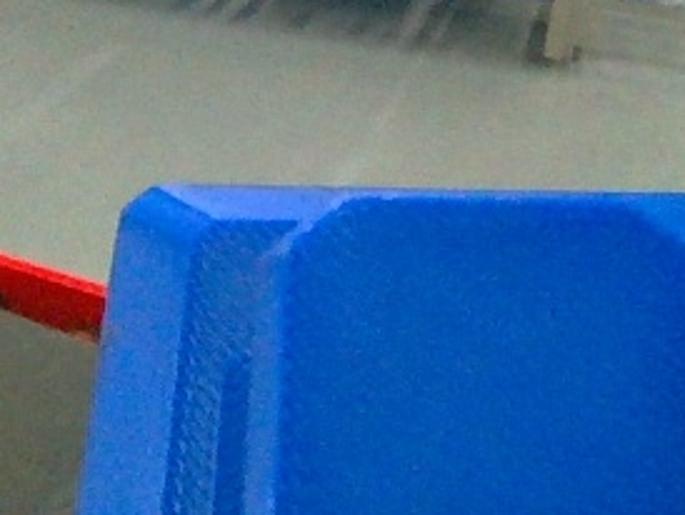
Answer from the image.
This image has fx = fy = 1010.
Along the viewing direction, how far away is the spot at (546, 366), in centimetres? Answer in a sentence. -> The camera sees the spot at (546, 366) at a depth of 6 cm.
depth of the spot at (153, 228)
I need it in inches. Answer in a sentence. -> Measured from the camera, the spot at (153, 228) is 3 in away.
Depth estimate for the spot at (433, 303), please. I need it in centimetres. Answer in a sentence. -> Relative to the camera, the spot at (433, 303) sits at a depth of 6 cm.
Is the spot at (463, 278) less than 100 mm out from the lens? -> Yes.
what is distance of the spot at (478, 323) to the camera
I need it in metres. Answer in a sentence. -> The camera is separated from the spot at (478, 323) by 0.06 m.
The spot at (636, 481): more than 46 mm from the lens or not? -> Yes.
